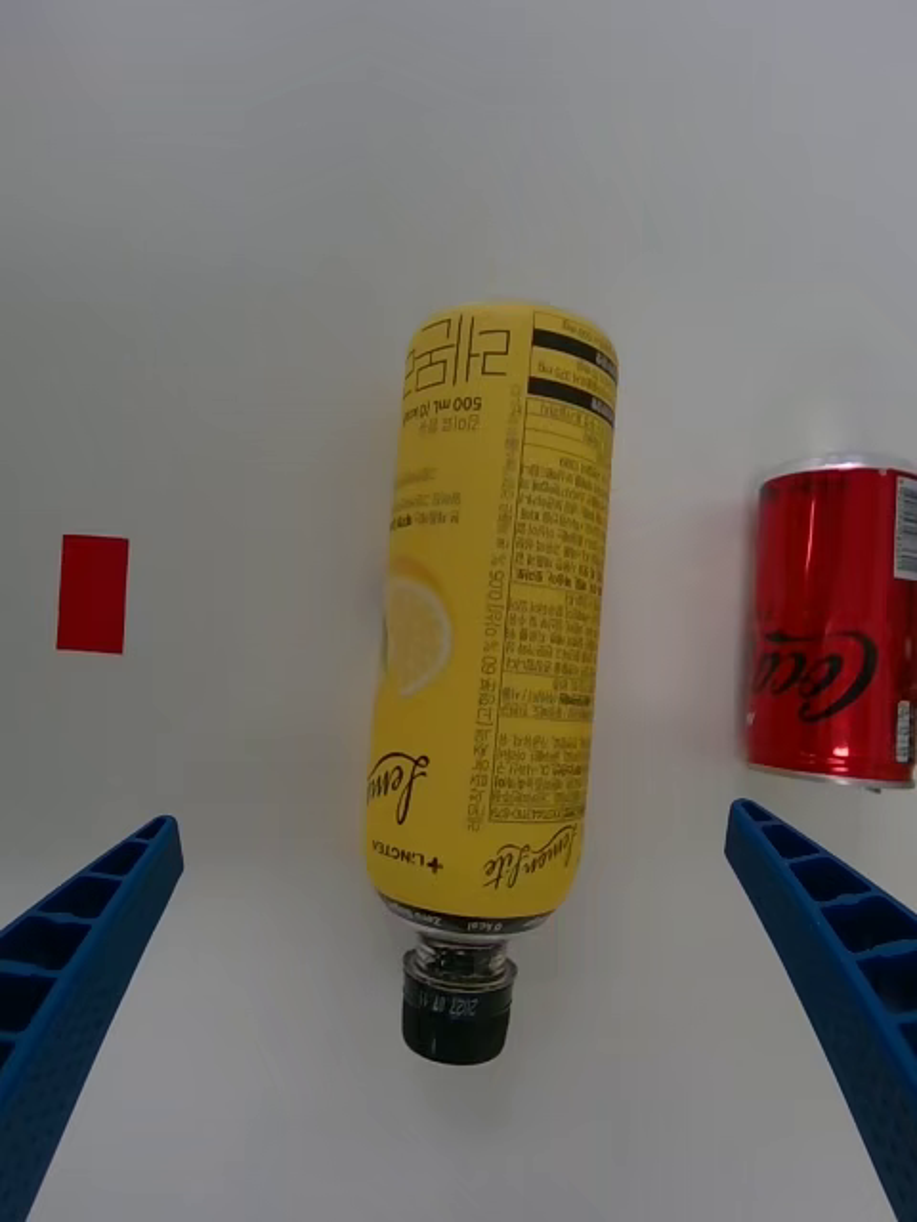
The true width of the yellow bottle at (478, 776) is six centimetres.
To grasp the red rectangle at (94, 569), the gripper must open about two centimetres.
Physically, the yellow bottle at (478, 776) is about twenty centimetres in length.
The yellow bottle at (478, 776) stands six centimetres high.
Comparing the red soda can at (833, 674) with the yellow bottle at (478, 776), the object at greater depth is the red soda can.
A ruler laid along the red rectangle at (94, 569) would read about three centimetres.
